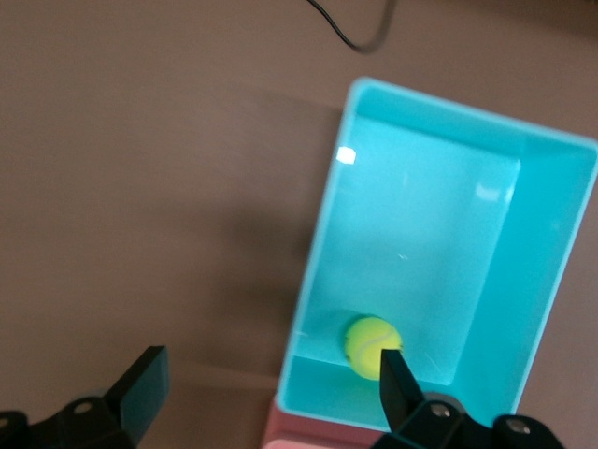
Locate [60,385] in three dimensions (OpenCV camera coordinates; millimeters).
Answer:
(-290, 192, 430)

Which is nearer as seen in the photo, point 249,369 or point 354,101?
point 354,101

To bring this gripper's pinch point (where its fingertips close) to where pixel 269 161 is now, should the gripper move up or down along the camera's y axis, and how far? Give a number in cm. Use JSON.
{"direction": "up", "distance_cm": 13.3}

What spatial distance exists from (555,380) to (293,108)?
1.592 feet

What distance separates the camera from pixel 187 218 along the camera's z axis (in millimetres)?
414

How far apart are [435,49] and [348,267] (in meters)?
0.271

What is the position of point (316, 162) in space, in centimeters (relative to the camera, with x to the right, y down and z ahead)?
(1.7, -7.3, 41.6)

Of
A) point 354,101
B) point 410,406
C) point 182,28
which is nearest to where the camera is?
point 410,406

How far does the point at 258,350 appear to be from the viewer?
440 mm

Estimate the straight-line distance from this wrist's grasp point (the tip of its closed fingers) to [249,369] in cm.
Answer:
30.7

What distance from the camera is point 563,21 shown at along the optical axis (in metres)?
0.412

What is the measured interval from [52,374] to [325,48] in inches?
19.54

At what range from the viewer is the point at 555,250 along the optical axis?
355 millimetres

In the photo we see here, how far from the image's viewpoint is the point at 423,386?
1.492ft

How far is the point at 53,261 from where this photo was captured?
0.411 metres

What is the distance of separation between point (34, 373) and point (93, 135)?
0.291 metres

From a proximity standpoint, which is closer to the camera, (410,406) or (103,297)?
(410,406)

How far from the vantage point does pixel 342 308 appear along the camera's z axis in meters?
0.442

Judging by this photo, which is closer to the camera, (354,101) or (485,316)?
(354,101)

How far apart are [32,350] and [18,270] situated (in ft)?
0.316

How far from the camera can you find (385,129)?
416 millimetres

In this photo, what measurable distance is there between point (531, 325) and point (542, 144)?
0.184m

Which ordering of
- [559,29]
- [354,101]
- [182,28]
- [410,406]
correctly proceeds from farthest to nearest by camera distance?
[559,29]
[182,28]
[354,101]
[410,406]

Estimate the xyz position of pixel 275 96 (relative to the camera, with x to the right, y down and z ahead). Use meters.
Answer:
(-0.029, -0.144, 0.403)

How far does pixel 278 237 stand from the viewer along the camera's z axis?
424 millimetres

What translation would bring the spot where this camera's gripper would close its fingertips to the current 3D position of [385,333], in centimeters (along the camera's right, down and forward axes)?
(10.4, 6.0, 23.8)

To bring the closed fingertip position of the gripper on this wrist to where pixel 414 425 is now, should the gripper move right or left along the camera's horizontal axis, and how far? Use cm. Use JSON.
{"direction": "right", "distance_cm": 4.2}
